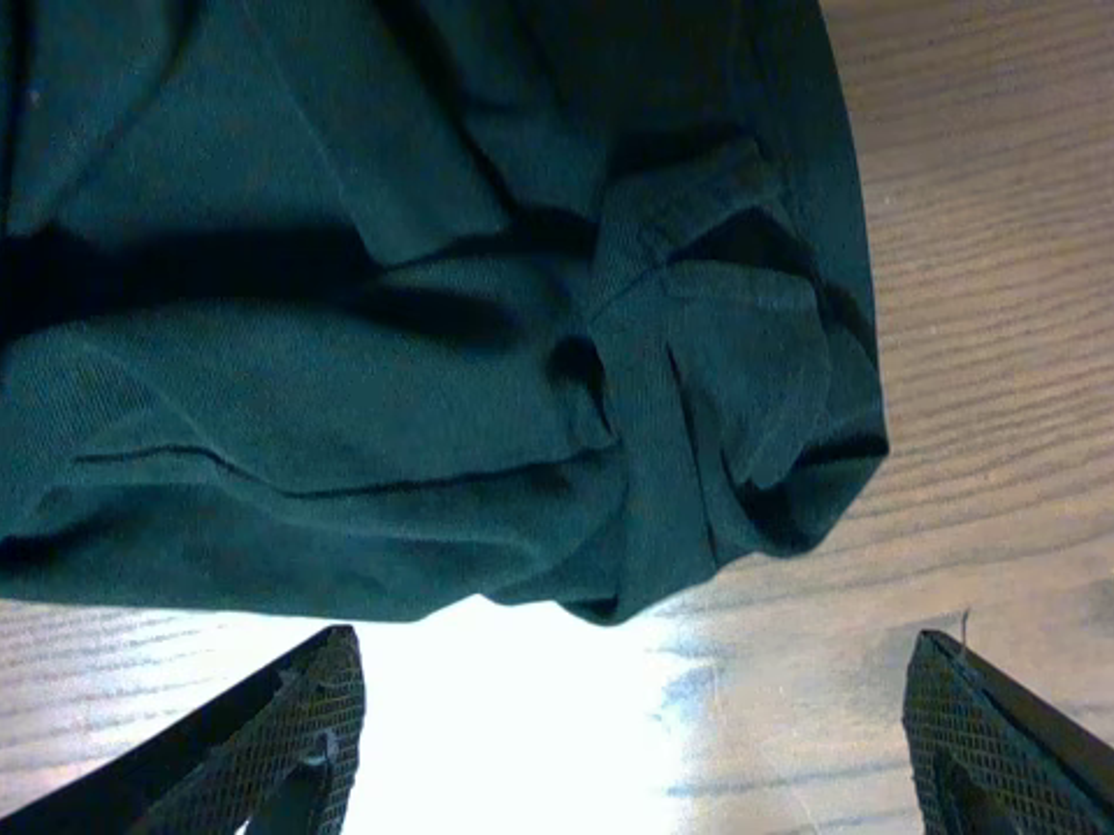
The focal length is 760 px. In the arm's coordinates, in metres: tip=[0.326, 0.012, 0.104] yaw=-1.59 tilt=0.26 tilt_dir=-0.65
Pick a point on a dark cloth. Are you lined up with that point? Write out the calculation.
Dark cloth: at (388, 305)
Where the gripper would land: (582, 488)
Offset right in the picture ≈ -0.042 m
Offset up in the picture ≈ 0.041 m
Picture right, in the arm's axes = (cos(yaw), sin(yaw)) = (cos(-1.59), sin(-1.59)) = (-0.019, -1.000)
Picture up, in the arm's axes = (-sin(yaw), cos(yaw)) = (1.000, -0.019)
Move = offset right × picture right + offset up × picture up = -0.042 × (-0.019, -1.000) + 0.041 × (1.000, -0.019) = (0.042, 0.041) m
New position = tip + move = (0.326, 0.012) + (0.042, 0.041) = (0.368, 0.053) m
Distance to move = √(0.042² + 0.041²) = 0.059 m
Lined up (within 0.02 m)? 0.059 ≥ 0.02, so no
